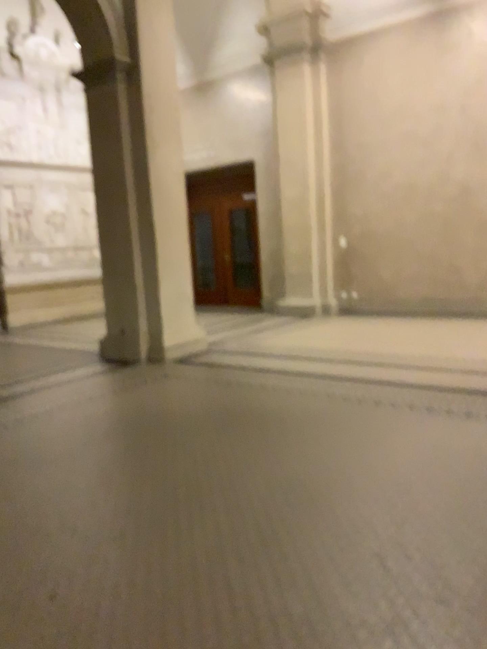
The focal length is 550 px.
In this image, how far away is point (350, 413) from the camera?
368cm

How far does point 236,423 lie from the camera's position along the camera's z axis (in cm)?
362

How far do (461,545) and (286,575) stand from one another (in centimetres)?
68

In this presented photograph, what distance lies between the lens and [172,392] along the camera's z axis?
4469mm

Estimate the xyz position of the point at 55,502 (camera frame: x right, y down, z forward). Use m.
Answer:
(-0.89, 0.88, 2.63)

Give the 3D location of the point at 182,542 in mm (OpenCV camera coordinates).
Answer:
(-237, 894, 2184)

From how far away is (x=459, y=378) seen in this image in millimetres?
4293

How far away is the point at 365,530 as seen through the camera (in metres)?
2.20

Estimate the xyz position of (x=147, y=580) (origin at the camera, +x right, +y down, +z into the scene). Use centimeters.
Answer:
(-34, 93, 195)

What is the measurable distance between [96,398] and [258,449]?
1846 mm

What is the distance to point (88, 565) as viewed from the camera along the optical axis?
6.79 feet

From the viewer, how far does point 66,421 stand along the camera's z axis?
392 cm

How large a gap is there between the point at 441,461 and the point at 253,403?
1557mm

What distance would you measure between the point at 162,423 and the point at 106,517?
1.28m

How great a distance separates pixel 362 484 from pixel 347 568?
69 centimetres

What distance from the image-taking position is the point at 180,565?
2.03m

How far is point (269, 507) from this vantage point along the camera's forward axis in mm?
2439
